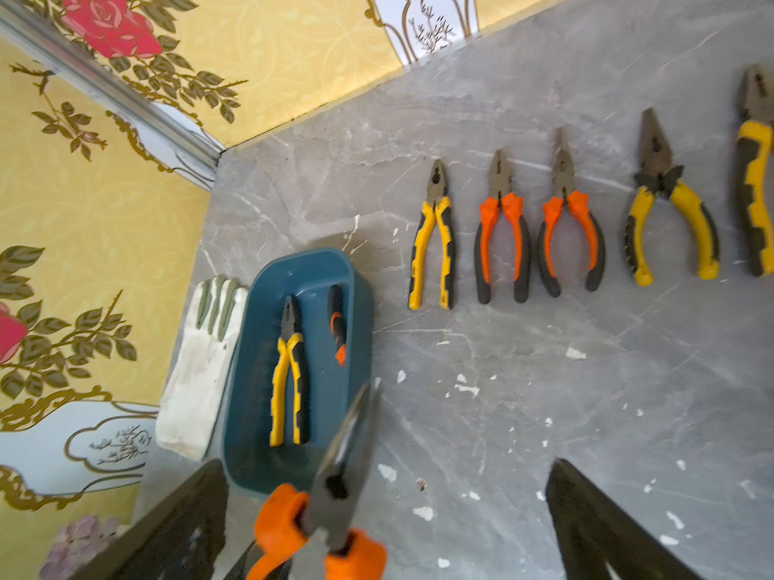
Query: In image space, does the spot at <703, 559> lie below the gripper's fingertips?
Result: yes
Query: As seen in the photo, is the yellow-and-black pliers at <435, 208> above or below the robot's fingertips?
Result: above
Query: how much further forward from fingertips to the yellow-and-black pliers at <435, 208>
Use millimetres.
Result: approx. 316mm
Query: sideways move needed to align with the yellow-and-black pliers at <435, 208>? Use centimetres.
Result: 6.2cm to the right
